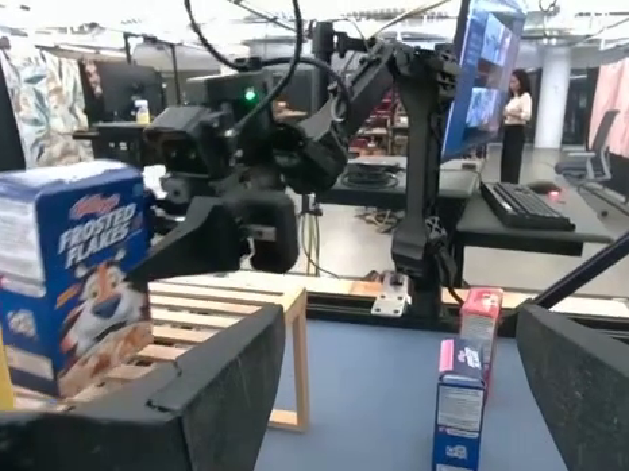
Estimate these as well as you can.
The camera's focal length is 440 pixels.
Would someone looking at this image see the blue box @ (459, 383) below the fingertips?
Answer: yes
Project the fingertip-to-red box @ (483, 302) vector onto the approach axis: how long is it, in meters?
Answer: 0.364
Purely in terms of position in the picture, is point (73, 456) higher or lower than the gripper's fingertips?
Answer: lower
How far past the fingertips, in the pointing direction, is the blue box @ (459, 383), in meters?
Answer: 0.212
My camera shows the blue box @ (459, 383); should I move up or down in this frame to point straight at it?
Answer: down
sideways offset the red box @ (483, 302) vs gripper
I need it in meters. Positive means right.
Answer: +0.130
